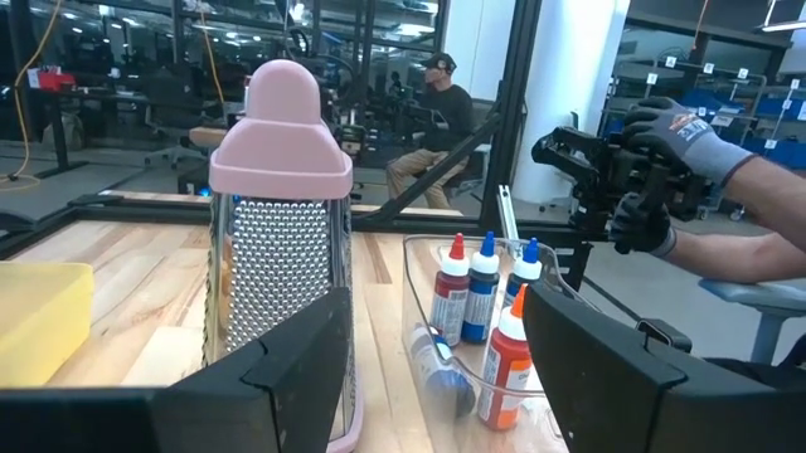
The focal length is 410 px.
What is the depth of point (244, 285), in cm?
23.0
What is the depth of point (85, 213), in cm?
66.5
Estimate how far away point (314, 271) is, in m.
0.239
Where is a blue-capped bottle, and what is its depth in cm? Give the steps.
Pixel: (485, 277)
Endpoints: (475, 343), (490, 232)
Size in pixels = √((490 - 475)² + (343 - 232)²) = 112 px
Actual size ≈ 12.4 cm
Distance = focal length · actual size / size in pixels = 410 · 12.4 / 112 = 45.4 cm
